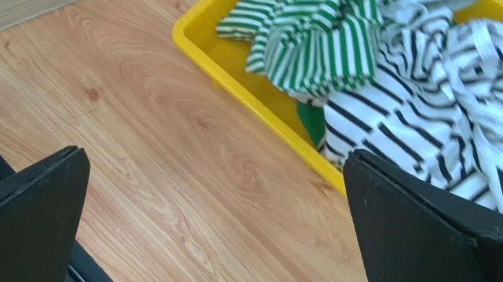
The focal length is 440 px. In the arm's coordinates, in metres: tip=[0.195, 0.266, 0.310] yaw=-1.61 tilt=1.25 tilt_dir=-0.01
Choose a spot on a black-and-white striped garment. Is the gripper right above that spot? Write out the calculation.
Black-and-white striped garment: at (452, 110)
Spot straight below the gripper: (247, 236)
Gap right in the image ≈ 0.169 m
Gap up in the image ≈ 0.086 m
Image right, in the arm's axes = (cos(yaw), sin(yaw)) = (cos(-1.61), sin(-1.61)) = (-0.039, -0.999)
Image up, in the arm's axes = (-sin(yaw), cos(yaw)) = (0.999, -0.039)
Move = gap right × image right + gap up × image up = 0.169 × (-0.039, -0.999) + 0.086 × (0.999, -0.039) = (0.079, -0.172) m
Target = tip + move = (0.195, 0.266) + (0.079, -0.172) = (0.274, 0.094) m
Length of the move = √(0.079² + (-0.172)²) = 0.189 m
Lined up (within 0.02 m)? 0.189 ≥ 0.02, so no
